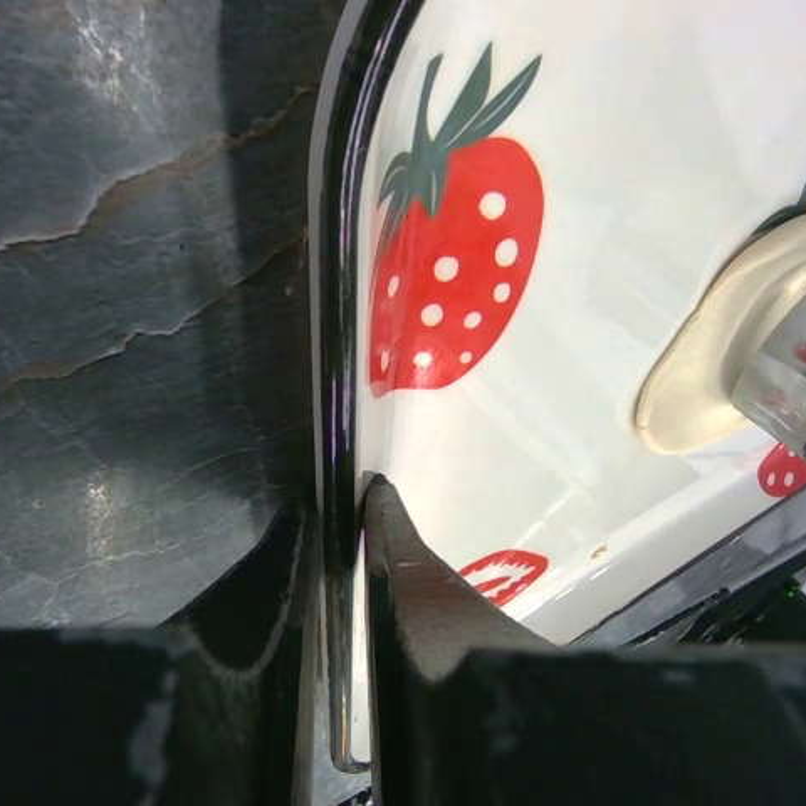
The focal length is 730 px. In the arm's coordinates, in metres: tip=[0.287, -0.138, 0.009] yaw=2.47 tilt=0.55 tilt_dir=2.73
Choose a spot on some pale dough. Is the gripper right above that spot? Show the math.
Pale dough: pixel (684, 418)
Spot straight below the gripper: (333, 484)
Offset right in the image ≈ 0.120 m
Offset up in the image ≈ -0.036 m, after correcting for the viewing angle (in raw pixels, the point is above the landing spot)
Image right, in the arm's axes = (cos(yaw), sin(yaw)) = (cos(2.47), sin(2.47)) = (-0.783, 0.622)
Image up, in the arm's axes = (-sin(yaw), cos(yaw)) = (-0.622, -0.783)
Move = offset right × image right + offset up × image up = 0.120 × (-0.783, 0.622) + (-0.036) × (-0.622, -0.783) = (-0.072, 0.103) m
Target = tip + move = (0.287, -0.138) + (-0.072, 0.103) = (0.215, -0.035) m
Length of the move = √((-0.072)² + 0.103²) = 0.126 m
Lined up (within 0.02 m)? 0.126 ≥ 0.02, so no
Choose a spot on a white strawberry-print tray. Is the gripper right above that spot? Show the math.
White strawberry-print tray: pixel (630, 125)
Spot straight below the gripper: (333, 484)
Offset right in the image ≈ 0.060 m
Offset up in the image ≈ 0.064 m
Image right, in the arm's axes = (cos(yaw), sin(yaw)) = (cos(2.47), sin(2.47)) = (-0.783, 0.622)
Image up, in the arm's axes = (-sin(yaw), cos(yaw)) = (-0.622, -0.783)
Move = offset right × image right + offset up × image up = 0.060 × (-0.783, 0.622) + 0.064 × (-0.622, -0.783) = (-0.087, -0.013) m
Target = tip + move = (0.287, -0.138) + (-0.087, -0.013) = (0.200, -0.151) m
Length of the move = √((-0.087)² + (-0.013)²) = 0.088 m
Lined up (within 0.02 m)? 0.088 ≥ 0.02, so no
